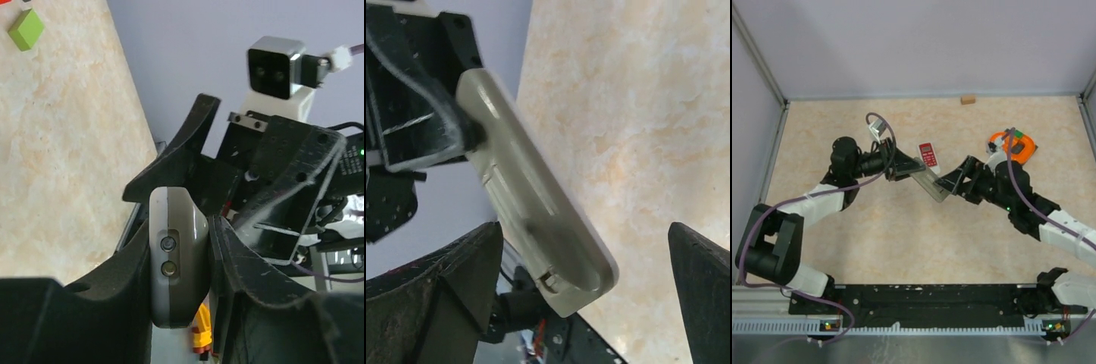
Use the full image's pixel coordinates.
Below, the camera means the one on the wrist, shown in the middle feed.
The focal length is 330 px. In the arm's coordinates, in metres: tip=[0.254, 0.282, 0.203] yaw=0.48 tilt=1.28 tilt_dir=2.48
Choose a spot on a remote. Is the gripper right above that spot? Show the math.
Remote: at (528, 205)
Where the gripper would land: (583, 229)
Error right in the image: about -0.015 m
Error up in the image: about 0.011 m
Image right, in the arm's axes = (cos(yaw), sin(yaw)) = (cos(0.48), sin(0.48)) = (0.887, 0.462)
Image up, in the arm's axes = (-sin(yaw), cos(yaw)) = (-0.462, 0.887)
Move = error right * image right + error up * image up = -0.015 * (0.887, 0.462) + 0.011 * (-0.462, 0.887) = (-0.018, 0.003) m
New position = tip + move = (0.254, 0.282) + (-0.018, 0.003) = (0.236, 0.285) m
Length of the move = sqrt((-0.018)^2 + 0.003^2) = 0.018 m
Lined up (within 0.02 m)? 0.018 < 0.02, so yes
